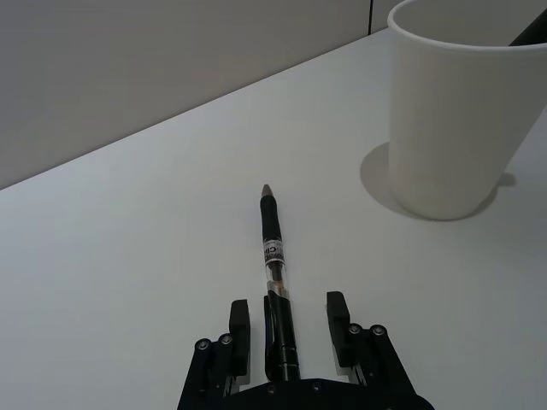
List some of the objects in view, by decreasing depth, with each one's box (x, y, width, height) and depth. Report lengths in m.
1. black pen: [260, 184, 40, 198], 0.160 m
2. white paper cup: [388, 0, 159, 220], 0.151 m

